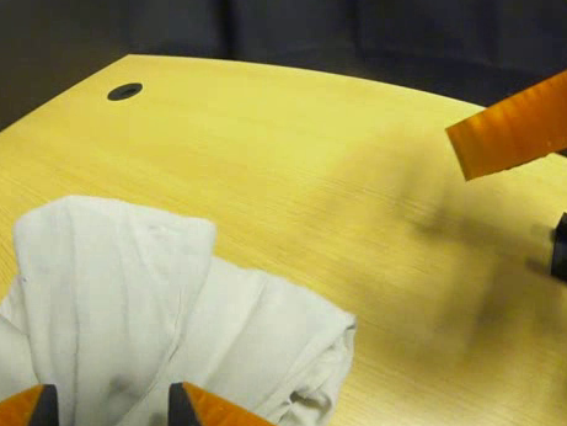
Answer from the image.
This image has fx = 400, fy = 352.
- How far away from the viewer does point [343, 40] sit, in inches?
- Close to 32.4 inches.
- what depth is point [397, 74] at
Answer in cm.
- It's roughly 83.5 centimeters from the lens.
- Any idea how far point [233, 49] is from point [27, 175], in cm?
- That's roughly 65.8 centimeters.
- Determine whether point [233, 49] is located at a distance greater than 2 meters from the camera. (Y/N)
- N.
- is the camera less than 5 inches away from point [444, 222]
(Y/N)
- N.
